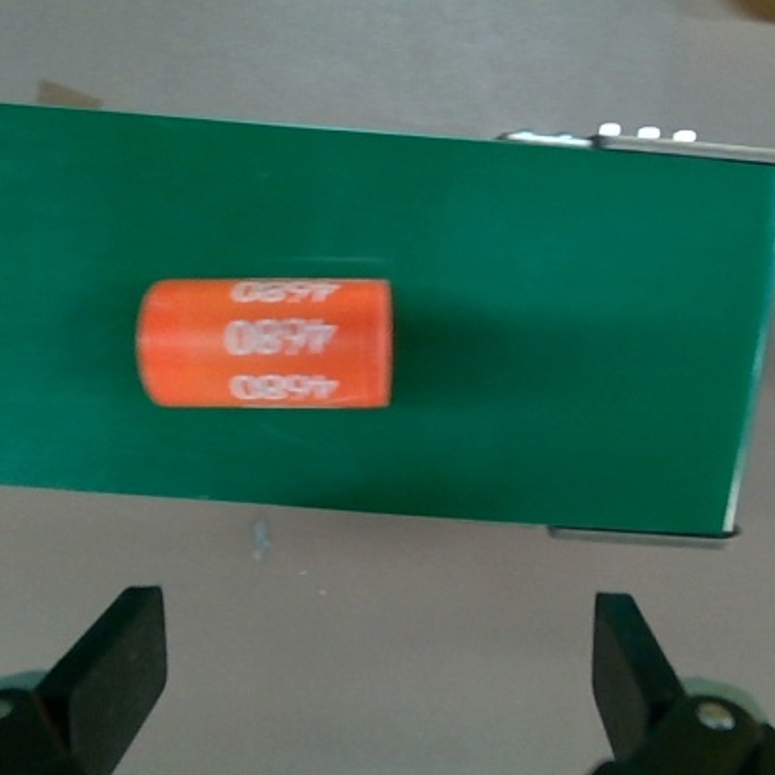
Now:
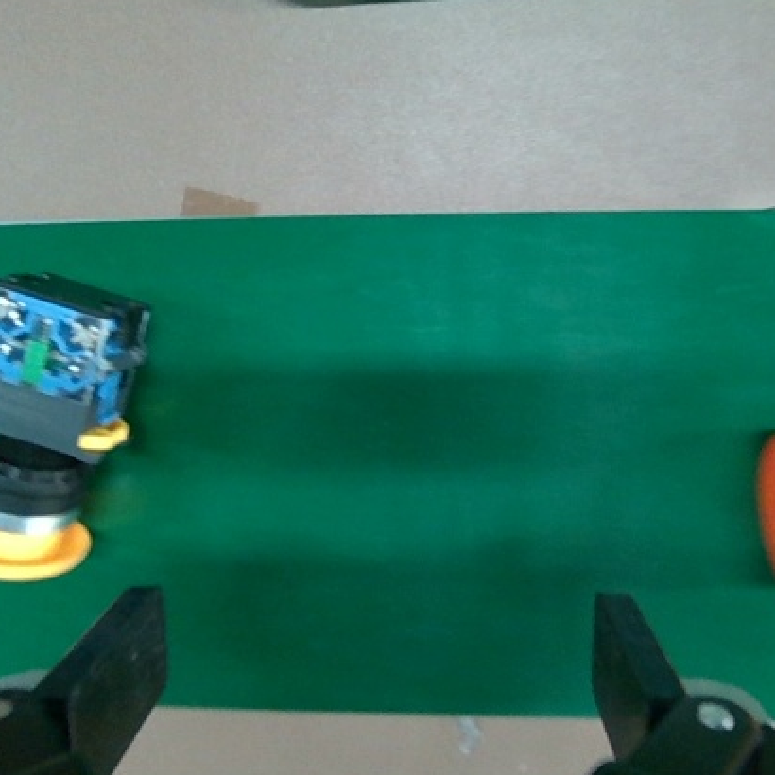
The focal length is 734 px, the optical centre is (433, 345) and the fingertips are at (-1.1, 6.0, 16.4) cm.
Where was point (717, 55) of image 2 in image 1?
[479, 12]
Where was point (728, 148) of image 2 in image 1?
[483, 89]
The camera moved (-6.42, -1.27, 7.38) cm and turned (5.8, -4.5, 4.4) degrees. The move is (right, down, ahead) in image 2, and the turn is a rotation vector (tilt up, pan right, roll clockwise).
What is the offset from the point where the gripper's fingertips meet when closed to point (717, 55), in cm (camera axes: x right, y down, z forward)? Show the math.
Same point in image 1: (479, 12)
Lens distortion: small
Corrected for the turn = (479, 12) rotated by (-5.8, 4.5, -4.4) degrees = (512, 91)
Parallax in x = 512 − 717 = -205 px
Pixels from centre = 512 − 433 = 79 px
Depth = (focal length × move right − pixels from centre × move ahead) ÷ parallax = (734 × (-6.42) − 79 × 7.38) ÷ (-205) = (-4712.28 − 583.02) ÷ (-205) = -5295.3 ÷ (-205) = 25.8 cm
Right of the camera ≈ 10.1 cm
Down from the camera ≈ -10.3 cm
Offset = (right, down, depth) − fingertips = (10.1, -10.3, 25.8) − (-1.1, 6.0, 16.4) = (11.2, -16.3, 9.4) cm
Would closing now pinch that exact spot? no
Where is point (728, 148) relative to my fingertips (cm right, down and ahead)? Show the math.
Same point in image 1: (483, 89)
Lens distortion: small
Corrected for the turn = (483, 89) rotated by (-5.8, 4.5, -4.4) degrees = (522, 163)
Parallax in x = 522 − 728 = -206 px
Pixels from centre = 522 − 433 = 89 px
Depth = (focal length × move right − pixels from centre × move ahead) ÷ parallax = (734 × (-6.42) − 89 × 7.38) ÷ (-206) = (-4712.28 − 656.82) ÷ (-206) = -5369.1 ÷ (-206) = 26.1 cm
Right of the camera = (x − centre x) × depth ÷ focal length = (728 − 433) × 26.1 ÷ 734 = 10.5 cm
Down from the camera = (y − centre y) × depth ÷ focal length = (148 − 345) × 26.1 ÷ 734 = -7.0 cm
Offset = (right, down, depth) − fingertips = (10.5, -7.0, 26.1) − (-1.1, 6.0, 16.4) = (11.6, -13.0, 9.7) cm
Would closing now pinch that exact spot? no
